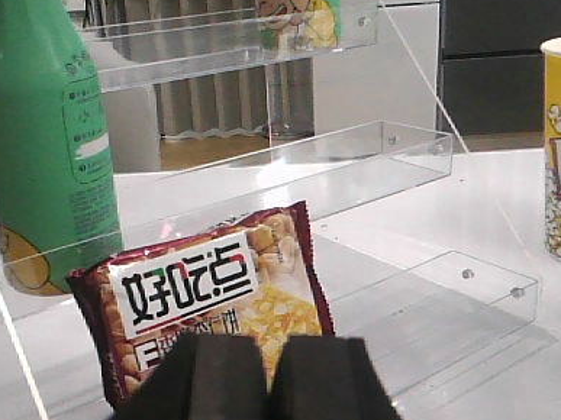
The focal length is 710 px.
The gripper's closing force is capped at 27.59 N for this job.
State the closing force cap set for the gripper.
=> The gripper's closing force is capped at 27.59 N.
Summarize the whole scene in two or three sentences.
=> A snack packet with Chinese lettering leans on a clear acrylic rack, with dark gripper fingers in front of it. A green container stands on the left, and part of a yellow patterned container shows at the right edge. Behind them are a white surface, a pleated curtain-like panel and some dark and light furniture.
Using depth, how far is the green bottle at pixel [39, 113] from the maroon-edged cracker bag at pixel [206, 293]?
=> 122 mm
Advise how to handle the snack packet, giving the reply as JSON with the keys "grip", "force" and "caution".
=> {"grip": "pinch the packet between the fingers", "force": "gentle", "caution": "avoid crushing the contents or tearing the wrapper"}
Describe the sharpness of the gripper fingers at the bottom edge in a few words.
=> Dark and out of focus.
Camera-to-pixel [454, 226] range?
=> 702 mm
Please report the distance between the lens and pixel [39, 9].
=> 344 mm
